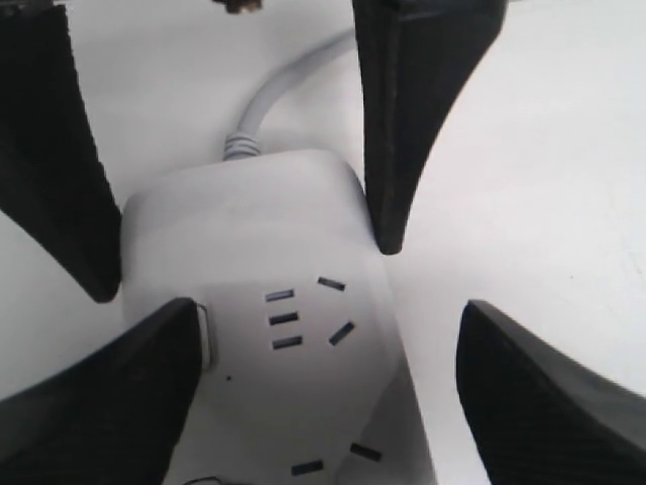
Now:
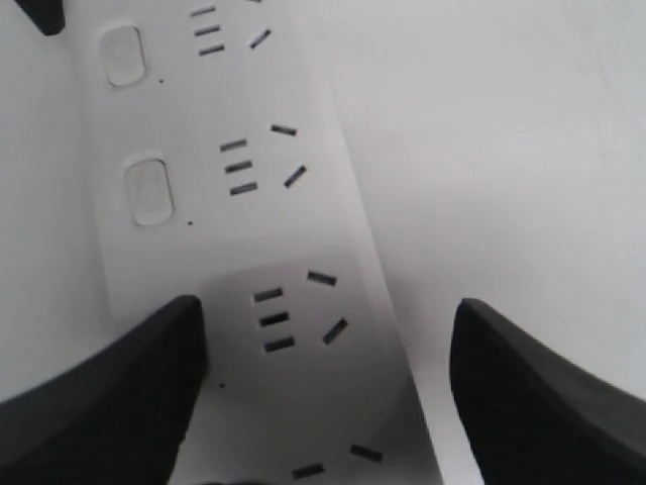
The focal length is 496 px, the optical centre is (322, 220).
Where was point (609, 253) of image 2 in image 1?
out of view
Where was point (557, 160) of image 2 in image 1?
out of view
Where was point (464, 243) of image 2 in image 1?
out of view
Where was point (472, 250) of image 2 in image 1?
out of view
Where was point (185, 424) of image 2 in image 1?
on the gripper
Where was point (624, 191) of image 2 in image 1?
out of view
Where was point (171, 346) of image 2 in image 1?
on the gripper
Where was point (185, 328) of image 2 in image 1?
on the gripper
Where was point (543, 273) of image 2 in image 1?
out of view
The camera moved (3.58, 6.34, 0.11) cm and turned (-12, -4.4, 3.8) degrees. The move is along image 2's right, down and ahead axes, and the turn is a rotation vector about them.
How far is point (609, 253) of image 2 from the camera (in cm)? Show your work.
Same point in image 1: out of view, so can't triangulate
Estimated depth ≈ 14.1 cm
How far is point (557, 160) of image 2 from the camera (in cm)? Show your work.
Same point in image 1: out of view, so can't triangulate
Estimated depth ≈ 14.6 cm
